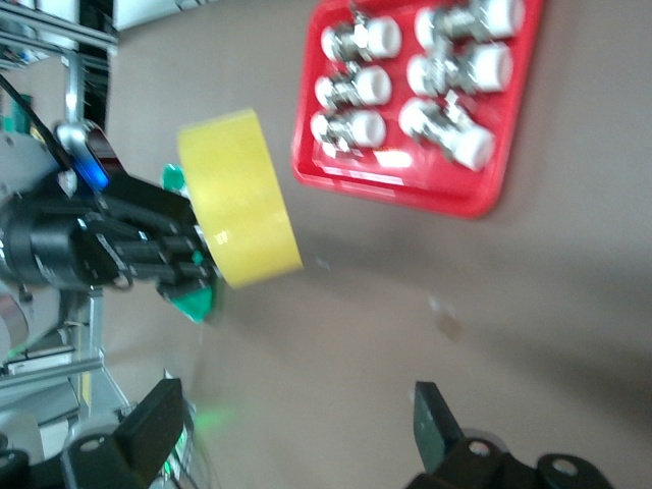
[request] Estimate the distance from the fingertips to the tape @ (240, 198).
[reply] around 13.0 cm
